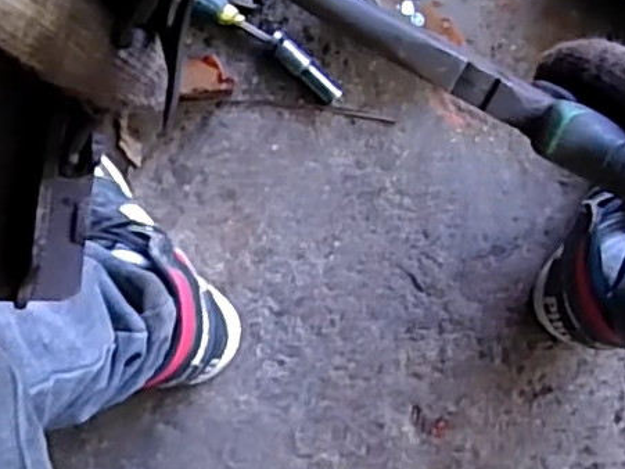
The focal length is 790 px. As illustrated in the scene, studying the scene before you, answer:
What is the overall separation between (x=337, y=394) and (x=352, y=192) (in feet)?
0.596

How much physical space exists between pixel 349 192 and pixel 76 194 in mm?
415

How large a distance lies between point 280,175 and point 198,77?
0.113 meters

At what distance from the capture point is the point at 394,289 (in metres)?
0.729

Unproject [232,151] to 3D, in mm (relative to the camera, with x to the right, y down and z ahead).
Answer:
(-68, -76, 733)

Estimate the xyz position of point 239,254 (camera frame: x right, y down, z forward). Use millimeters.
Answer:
(-60, 15, 741)

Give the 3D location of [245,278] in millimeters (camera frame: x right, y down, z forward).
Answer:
(-54, 36, 743)

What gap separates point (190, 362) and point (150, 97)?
0.447 m

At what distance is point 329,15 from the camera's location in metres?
0.190

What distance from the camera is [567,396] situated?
71.8 cm

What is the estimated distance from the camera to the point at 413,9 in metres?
0.678

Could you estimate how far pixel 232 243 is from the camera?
0.740 m

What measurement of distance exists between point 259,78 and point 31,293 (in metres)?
0.438

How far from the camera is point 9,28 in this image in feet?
0.647

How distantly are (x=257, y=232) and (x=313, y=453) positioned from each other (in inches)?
7.98

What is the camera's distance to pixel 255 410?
75.2 centimetres

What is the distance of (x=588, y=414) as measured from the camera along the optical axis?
0.717 metres

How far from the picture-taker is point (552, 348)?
712 mm
